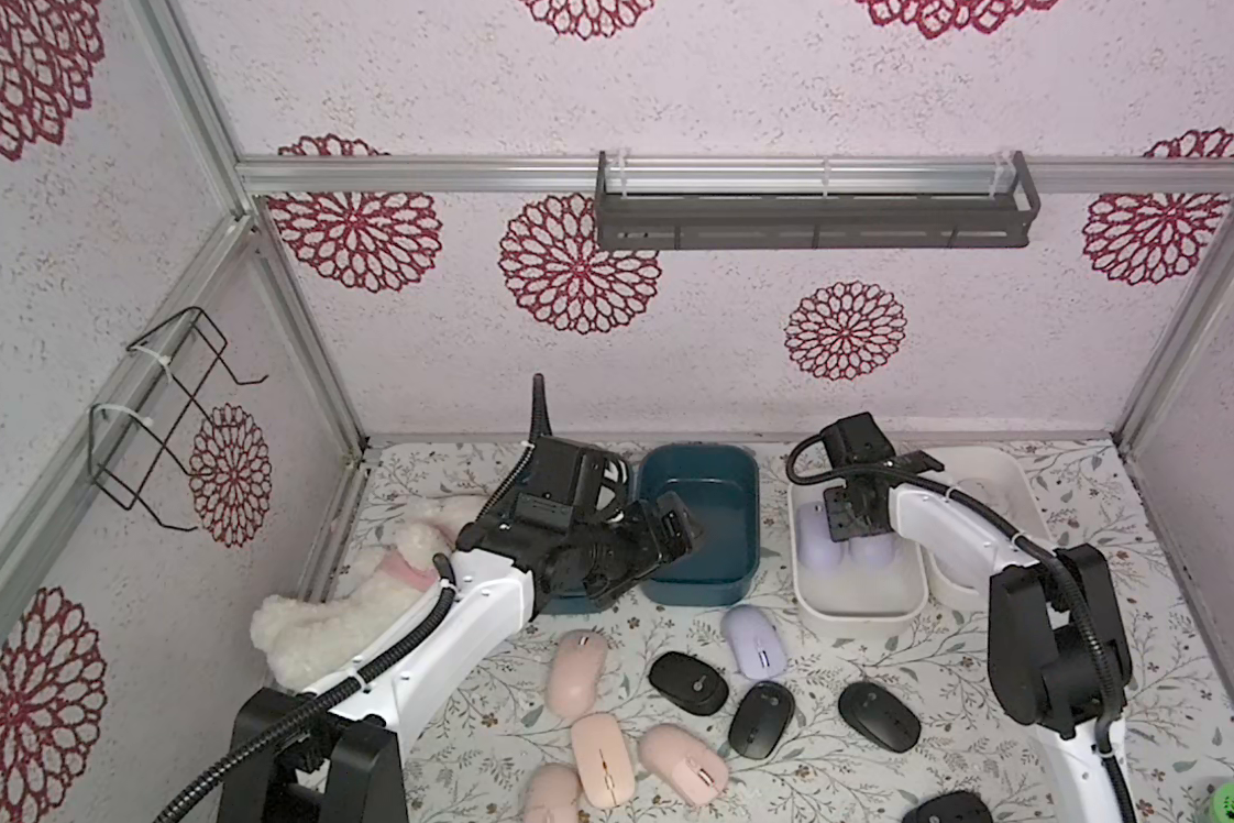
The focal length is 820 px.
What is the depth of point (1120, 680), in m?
0.642
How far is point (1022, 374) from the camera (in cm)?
120.7
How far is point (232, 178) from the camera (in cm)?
92.6
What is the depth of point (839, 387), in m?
1.226
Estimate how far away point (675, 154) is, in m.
0.939
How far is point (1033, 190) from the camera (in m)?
0.901
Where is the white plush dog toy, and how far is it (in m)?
(277, 624), 0.953 m
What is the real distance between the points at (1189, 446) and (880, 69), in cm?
68.1
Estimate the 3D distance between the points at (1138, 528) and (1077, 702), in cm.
60.3
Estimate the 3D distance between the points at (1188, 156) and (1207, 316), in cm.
22.3
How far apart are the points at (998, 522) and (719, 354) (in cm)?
58.5
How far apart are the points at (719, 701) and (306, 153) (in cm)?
79.2
